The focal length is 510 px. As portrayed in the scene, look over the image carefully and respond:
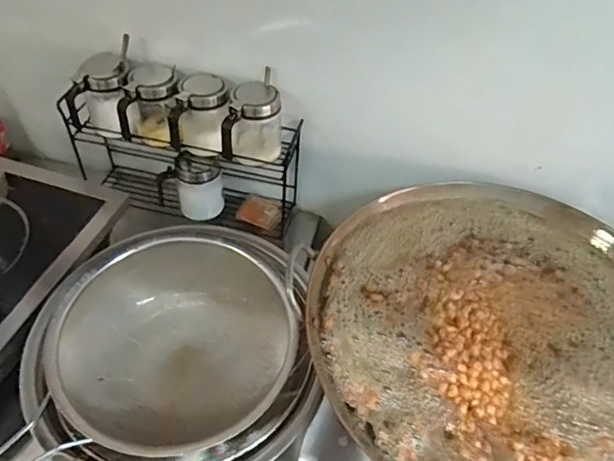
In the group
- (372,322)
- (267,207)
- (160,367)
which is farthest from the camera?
(267,207)

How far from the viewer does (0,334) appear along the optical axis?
1.981ft

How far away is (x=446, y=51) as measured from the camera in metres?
0.92

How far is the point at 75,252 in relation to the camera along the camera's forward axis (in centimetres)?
70.8

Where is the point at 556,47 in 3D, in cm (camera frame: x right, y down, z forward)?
(41.9, -30.7, 84.7)

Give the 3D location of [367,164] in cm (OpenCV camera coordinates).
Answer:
(11.2, -12.2, 93.3)

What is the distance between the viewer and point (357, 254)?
659 millimetres

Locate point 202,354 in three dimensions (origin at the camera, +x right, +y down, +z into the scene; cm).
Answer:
(-14.4, 17.0, 69.3)

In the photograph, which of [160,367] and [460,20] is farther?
[460,20]

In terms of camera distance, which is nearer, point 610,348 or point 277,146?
point 610,348

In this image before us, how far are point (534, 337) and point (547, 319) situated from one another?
3.5 centimetres

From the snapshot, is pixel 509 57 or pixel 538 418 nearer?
pixel 538 418

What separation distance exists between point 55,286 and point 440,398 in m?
0.50

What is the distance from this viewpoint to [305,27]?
0.97 meters

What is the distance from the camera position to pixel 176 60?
0.75m

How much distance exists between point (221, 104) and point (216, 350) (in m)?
0.35

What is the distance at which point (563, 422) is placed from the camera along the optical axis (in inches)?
21.29

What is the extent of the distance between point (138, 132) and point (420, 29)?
1.750 feet

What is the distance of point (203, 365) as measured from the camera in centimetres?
68.2

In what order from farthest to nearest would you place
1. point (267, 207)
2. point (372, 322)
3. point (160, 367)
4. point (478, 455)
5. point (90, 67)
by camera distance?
point (267, 207), point (90, 67), point (160, 367), point (372, 322), point (478, 455)

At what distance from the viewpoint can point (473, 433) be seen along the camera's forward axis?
1.710 ft

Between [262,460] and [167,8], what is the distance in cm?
80.7

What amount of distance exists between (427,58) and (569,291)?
1.653 ft
